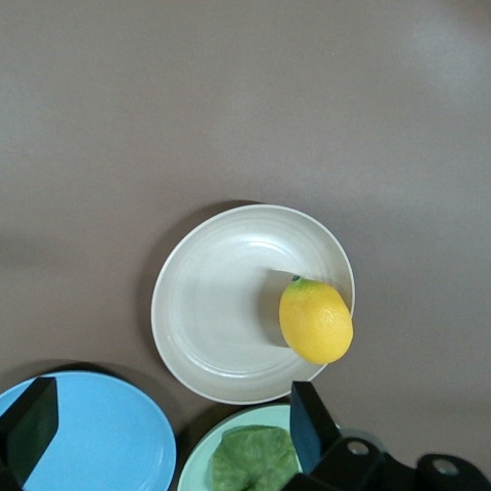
Give me the width of the lemon near (315, 321), please. Measure in centimetres.
=> 6.7 cm wide.
How far is the lemon near (315, 321) from where the picture was taken? Measure in centimetres.
=> Looks like 34.3 cm.
Give an estimate of the distance between the lettuce near (254, 460) and the empty blue plate near (103, 440). Measure in centimetres.
=> Estimated: 16.0 cm.
What is the distance between the mint green plate near (203, 469) and the beige plate near (217, 307), measured point to point? Measure in centimetres.
=> ~17.9 cm
